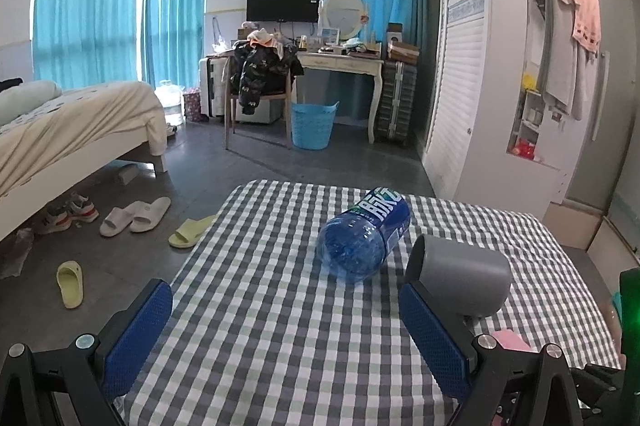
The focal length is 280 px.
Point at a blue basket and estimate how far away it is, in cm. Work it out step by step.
Position in the image: (311, 120)
Endpoints: (314, 104), (316, 149)
Apparent span = √((316 − 314)² + (149 − 104)²) = 45 px
Actual span ≈ 33.9 cm
Distance = focal length × actual span / apparent span = 280 × 33.9 / 45 = 210.9 cm
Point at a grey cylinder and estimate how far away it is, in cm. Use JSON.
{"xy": [471, 278], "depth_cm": 20.4}
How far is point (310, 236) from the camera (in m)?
0.343
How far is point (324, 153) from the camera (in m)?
2.018
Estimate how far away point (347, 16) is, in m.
2.057
